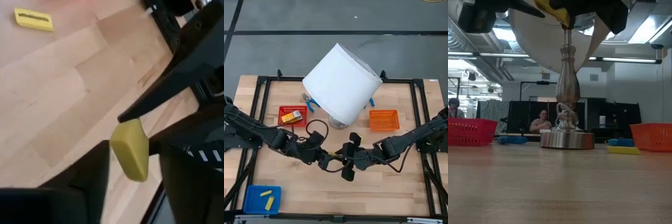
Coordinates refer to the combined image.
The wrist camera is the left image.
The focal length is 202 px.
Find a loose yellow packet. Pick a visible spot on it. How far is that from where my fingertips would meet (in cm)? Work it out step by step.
Where the fingertips would meet: at (133, 149), depth ≈ 11.0 cm
Loose yellow packet: at (33, 19), depth ≈ 28.7 cm
Forward = object depth - fingertip depth = 28.7 - 11.0 = 17.7 cm
Right of the fingertips ≈ -12.6 cm
Down from the fingertips ≈ -15.5 cm
Distance = √(forward² + right² + down²) = √(17.7² + (-12.6)² + (-15.5)²) = 26.7 cm
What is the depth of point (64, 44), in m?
0.33
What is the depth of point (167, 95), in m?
0.12
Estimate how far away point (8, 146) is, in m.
0.24
